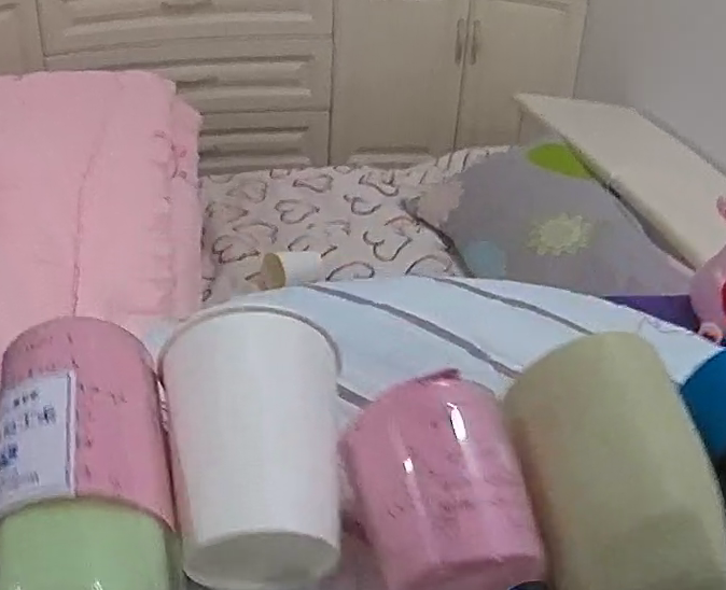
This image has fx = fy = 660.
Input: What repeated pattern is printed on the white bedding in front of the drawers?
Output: Heart outlines
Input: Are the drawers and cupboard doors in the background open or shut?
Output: The drawers and cupboard doors are shut.
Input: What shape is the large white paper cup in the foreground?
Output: It is a tapered cylinder, wider at the rim than at the base.
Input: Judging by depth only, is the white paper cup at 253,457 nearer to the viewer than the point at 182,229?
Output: yes
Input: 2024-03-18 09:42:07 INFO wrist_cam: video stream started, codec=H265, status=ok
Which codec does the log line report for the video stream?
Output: The log line reports the codec as H265.
